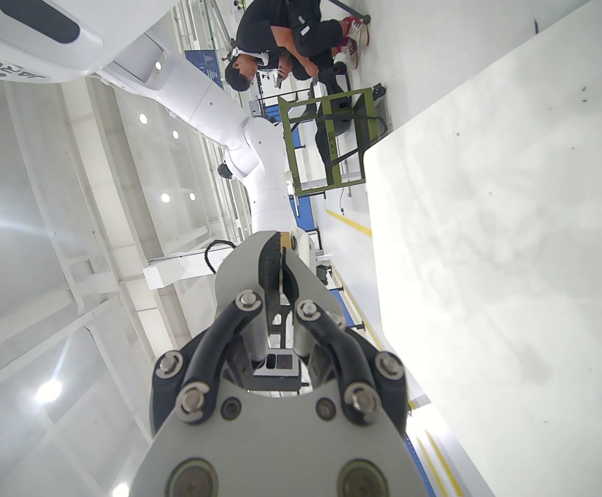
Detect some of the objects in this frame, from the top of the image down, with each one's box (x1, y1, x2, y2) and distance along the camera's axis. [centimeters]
- red white sneaker: [343, 16, 370, 47], 163.2 cm
- red white sneaker: [341, 38, 359, 69], 184.7 cm
- green metal frame: [277, 88, 378, 197], 168.3 cm

